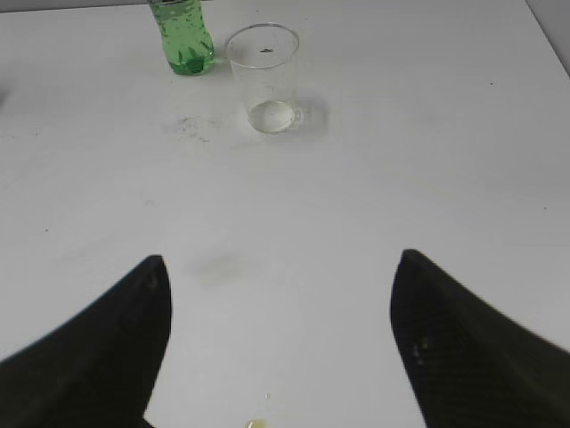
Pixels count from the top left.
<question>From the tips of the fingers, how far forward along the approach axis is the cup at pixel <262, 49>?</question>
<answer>About 38.2 cm.</answer>
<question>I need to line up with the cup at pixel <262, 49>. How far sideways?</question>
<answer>Left 1.4 cm.</answer>
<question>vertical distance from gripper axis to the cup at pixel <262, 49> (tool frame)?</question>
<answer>Up 2.5 cm.</answer>
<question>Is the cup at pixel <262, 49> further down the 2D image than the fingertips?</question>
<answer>No.</answer>
